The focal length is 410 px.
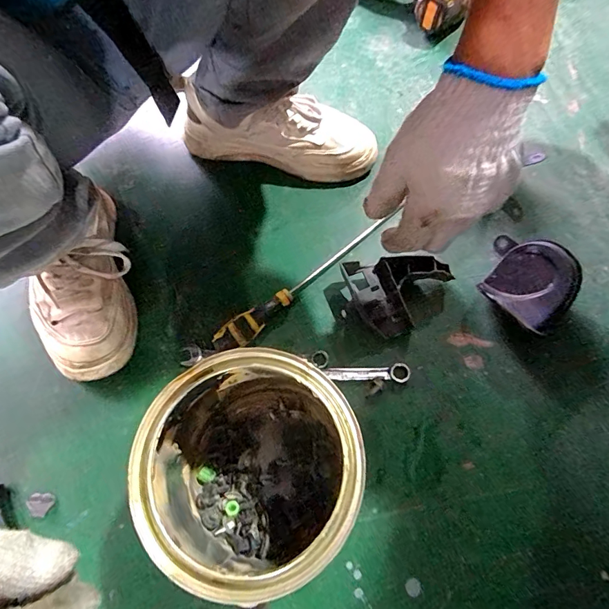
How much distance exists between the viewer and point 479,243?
1.719 ft

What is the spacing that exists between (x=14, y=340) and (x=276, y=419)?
1.075 feet

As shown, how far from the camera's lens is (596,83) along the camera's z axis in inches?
25.29

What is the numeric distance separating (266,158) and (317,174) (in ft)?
0.239

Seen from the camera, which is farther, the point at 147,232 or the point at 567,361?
the point at 147,232

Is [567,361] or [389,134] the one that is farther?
[389,134]

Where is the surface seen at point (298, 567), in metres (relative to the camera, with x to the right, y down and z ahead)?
(-0.004, 0.166, 0.257)

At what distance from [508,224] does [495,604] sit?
1.374ft

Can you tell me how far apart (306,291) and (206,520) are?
265 millimetres

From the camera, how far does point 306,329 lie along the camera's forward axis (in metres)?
0.483

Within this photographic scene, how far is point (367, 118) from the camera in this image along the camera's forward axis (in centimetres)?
62.0

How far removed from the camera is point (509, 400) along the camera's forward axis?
441 millimetres

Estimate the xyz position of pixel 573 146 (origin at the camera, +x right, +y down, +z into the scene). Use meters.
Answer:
(0.377, -0.221, 0.573)

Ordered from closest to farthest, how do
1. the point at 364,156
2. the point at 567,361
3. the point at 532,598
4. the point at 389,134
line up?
1. the point at 532,598
2. the point at 567,361
3. the point at 364,156
4. the point at 389,134

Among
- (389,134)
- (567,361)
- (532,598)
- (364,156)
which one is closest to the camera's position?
(532,598)

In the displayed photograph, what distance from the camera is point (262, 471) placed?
0.407m

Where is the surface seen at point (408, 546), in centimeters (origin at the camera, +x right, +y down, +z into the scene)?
(9.9, 23.0, 38.8)

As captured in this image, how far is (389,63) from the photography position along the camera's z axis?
0.652m

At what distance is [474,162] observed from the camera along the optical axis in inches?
10.35

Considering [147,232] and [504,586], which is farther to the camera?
[147,232]

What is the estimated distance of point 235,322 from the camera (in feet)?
1.490

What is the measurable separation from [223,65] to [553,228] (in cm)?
44.2

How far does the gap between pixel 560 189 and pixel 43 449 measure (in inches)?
27.68
